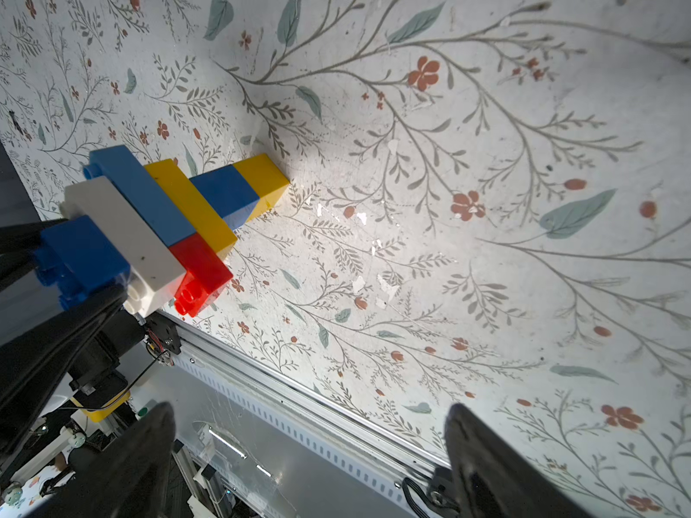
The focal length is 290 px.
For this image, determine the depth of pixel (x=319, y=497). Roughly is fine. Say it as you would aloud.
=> four hundred eighty-nine millimetres
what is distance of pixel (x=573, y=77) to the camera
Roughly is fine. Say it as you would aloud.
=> one hundred forty-six millimetres
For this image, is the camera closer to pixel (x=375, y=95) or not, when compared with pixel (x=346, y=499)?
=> yep
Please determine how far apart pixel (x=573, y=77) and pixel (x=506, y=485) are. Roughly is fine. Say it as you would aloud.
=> one hundred sixty-one millimetres
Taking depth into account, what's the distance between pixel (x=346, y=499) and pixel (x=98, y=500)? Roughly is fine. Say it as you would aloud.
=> four hundred eighty-five millimetres
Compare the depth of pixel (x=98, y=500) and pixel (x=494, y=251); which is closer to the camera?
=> pixel (x=98, y=500)
